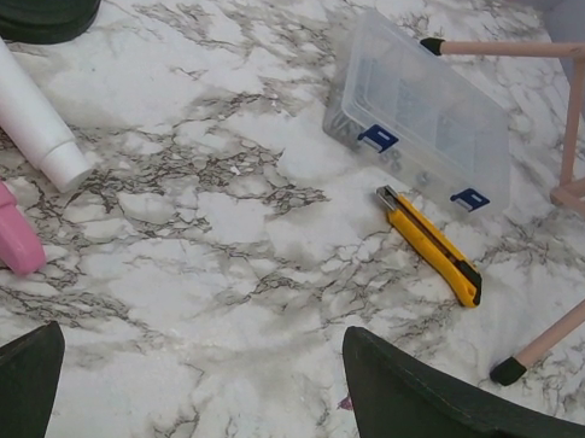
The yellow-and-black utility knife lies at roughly 17 inches from the camera.
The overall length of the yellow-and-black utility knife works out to 6 inches.
